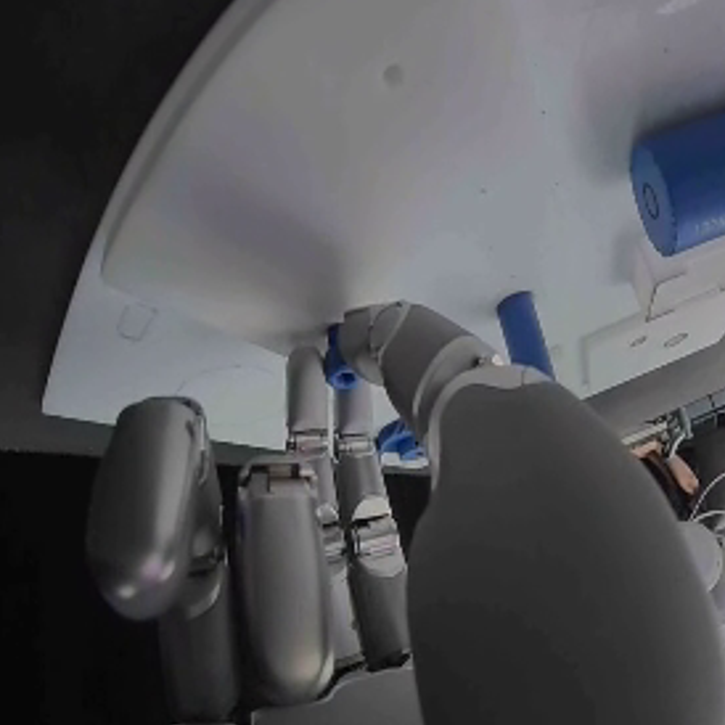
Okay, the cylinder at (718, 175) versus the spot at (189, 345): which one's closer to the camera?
The cylinder at (718, 175).
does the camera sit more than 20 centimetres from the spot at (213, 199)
No.
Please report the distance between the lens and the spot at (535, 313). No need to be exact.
14 centimetres.
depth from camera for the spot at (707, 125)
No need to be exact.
7 centimetres.
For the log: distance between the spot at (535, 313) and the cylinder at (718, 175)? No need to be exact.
8 centimetres.
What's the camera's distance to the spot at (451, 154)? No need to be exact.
10 centimetres.
